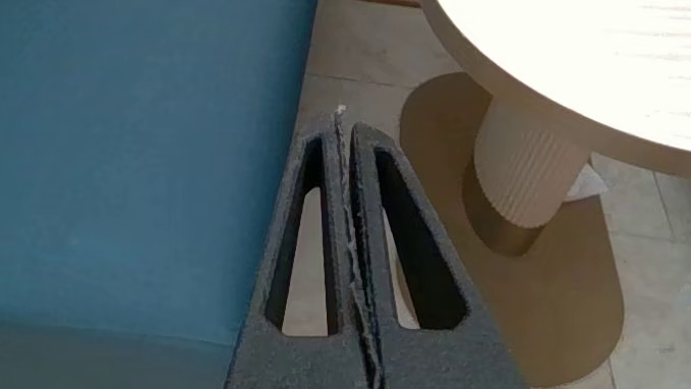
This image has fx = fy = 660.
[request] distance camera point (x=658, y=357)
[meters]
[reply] About 1.150 meters
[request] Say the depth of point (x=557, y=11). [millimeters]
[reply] About 402 millimeters
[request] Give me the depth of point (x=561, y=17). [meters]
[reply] About 0.397 meters
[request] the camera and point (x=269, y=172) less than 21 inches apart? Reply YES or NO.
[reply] NO
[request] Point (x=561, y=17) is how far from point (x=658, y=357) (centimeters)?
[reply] About 92.3 centimeters
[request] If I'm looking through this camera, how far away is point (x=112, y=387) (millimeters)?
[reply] About 612 millimeters
